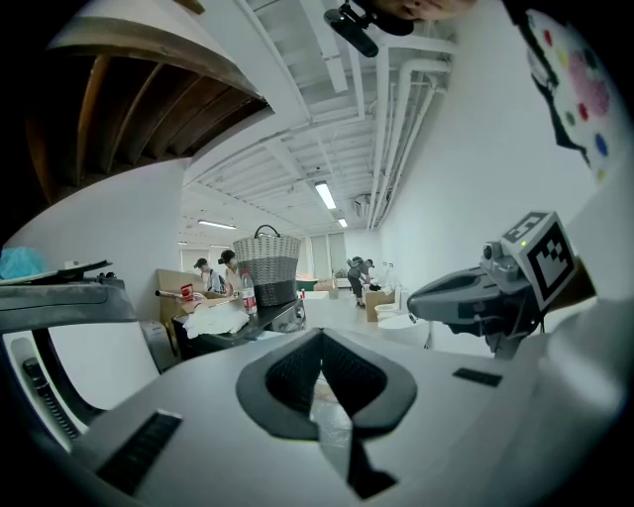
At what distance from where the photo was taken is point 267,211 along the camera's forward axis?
4.033 m

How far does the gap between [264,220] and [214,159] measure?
9.893 ft

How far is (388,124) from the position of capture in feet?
3.483

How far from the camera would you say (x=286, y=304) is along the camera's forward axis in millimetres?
848

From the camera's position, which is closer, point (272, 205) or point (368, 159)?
point (368, 159)

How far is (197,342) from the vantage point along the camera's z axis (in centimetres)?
46.8

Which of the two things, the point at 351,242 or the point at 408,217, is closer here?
the point at 408,217

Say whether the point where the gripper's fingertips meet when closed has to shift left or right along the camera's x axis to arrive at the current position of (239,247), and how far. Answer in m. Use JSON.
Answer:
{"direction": "left", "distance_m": 0.462}

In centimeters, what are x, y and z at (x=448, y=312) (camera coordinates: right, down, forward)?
(13.3, 5.8, 11.7)

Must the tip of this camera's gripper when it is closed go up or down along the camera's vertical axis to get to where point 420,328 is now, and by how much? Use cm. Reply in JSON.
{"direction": "down", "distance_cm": 84.1}

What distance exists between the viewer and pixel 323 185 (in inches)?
85.45

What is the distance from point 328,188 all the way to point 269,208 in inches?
84.15

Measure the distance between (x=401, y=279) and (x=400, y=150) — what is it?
2.429m

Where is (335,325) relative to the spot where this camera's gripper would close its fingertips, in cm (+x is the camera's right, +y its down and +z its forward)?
(36.5, 135.3, 270.7)

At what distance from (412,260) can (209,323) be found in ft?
8.607

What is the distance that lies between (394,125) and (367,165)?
4.140 ft

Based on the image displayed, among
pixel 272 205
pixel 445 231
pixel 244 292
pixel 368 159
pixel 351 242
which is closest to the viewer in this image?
pixel 244 292

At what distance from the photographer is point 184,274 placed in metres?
1.371

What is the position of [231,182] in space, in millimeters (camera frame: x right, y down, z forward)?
(-1561, -1332, 2359)

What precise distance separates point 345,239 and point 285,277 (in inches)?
164.98

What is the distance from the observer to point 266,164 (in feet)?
6.708

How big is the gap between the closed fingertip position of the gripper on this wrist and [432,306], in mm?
119

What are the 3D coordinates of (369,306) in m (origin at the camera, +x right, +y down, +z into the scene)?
(1.089, 1.070, 2.925)

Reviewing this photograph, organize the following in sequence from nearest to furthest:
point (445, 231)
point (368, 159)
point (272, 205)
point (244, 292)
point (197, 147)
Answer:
point (244, 292) → point (445, 231) → point (197, 147) → point (368, 159) → point (272, 205)

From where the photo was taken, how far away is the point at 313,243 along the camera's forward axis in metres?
5.010

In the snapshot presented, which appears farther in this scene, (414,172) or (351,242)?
(351,242)

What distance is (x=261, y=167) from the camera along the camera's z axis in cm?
209.3
